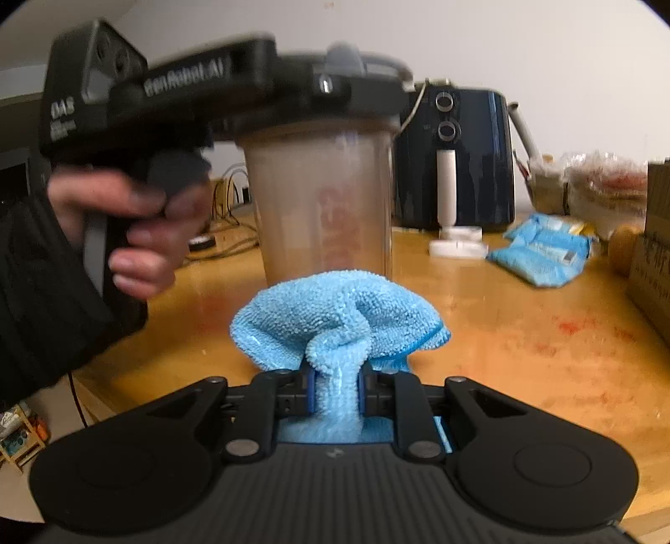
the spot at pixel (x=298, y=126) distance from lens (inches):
5.0
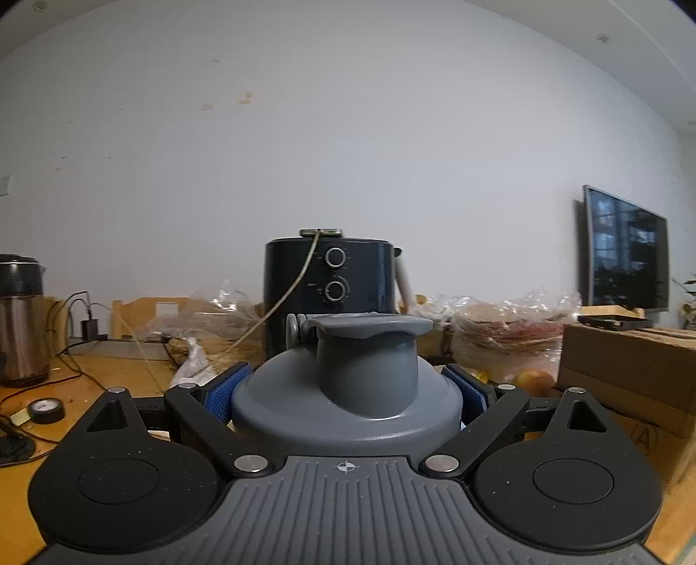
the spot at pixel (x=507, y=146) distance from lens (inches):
44.2
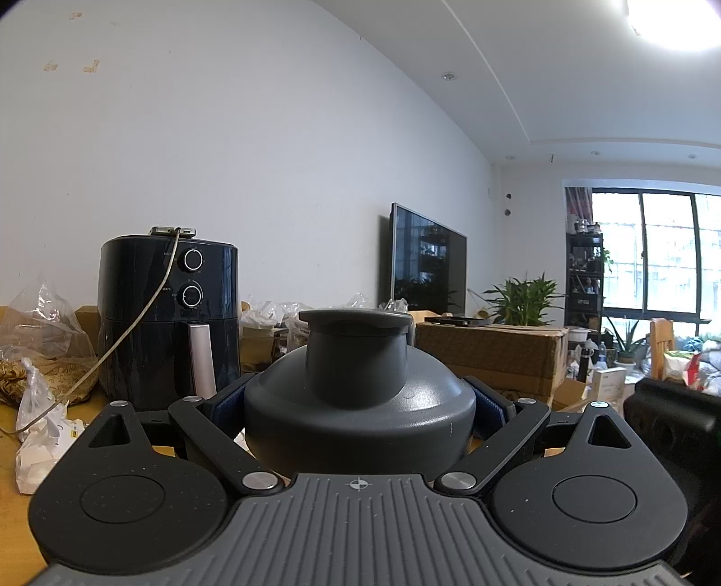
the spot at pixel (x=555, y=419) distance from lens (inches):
3.3
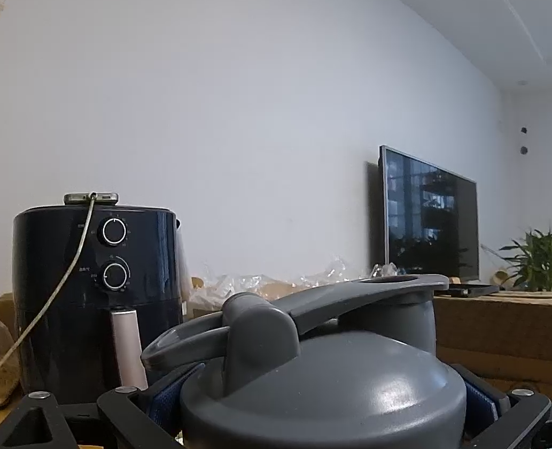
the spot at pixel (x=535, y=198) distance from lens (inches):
107.8
